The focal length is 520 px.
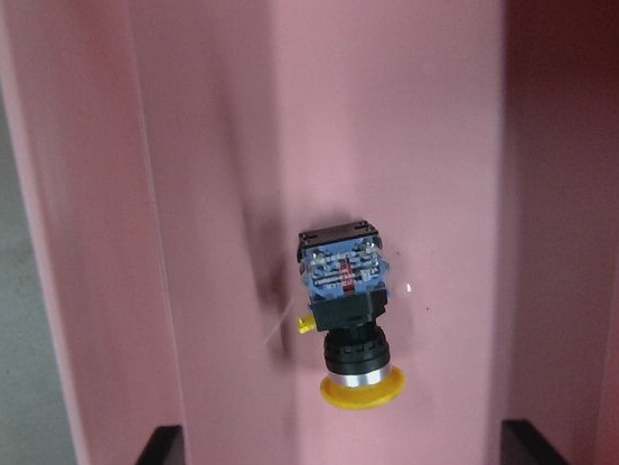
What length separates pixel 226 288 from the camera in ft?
0.789

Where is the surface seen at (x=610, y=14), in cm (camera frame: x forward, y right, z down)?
(22.7, 12.9, -9.4)

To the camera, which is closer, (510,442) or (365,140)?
(510,442)

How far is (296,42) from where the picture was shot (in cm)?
21.9

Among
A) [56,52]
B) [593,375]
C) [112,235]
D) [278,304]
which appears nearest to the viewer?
[56,52]

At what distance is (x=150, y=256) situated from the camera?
22.1 cm

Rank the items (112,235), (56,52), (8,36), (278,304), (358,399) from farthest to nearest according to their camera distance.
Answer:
(278,304) > (358,399) > (112,235) > (56,52) > (8,36)

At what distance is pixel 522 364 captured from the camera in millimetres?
265

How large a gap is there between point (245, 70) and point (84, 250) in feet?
0.339

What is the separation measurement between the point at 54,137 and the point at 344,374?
0.147 meters

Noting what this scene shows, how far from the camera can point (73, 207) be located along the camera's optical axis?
15.6 cm

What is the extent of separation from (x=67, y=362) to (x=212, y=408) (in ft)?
0.388

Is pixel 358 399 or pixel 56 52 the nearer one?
pixel 56 52

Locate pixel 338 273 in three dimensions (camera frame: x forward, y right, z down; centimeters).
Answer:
(21.7, 1.2, 1.7)

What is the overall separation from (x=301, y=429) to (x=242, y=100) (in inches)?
6.43

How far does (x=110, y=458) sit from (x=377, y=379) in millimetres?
111

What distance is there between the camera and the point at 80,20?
6.69 inches

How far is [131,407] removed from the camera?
190mm

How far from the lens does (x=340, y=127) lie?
0.229m

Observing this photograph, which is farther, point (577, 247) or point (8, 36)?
point (577, 247)

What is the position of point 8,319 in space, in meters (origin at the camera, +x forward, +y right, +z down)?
(0.238, -0.140, 0.041)

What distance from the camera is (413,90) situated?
0.228 metres

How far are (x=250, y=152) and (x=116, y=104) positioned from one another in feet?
0.190
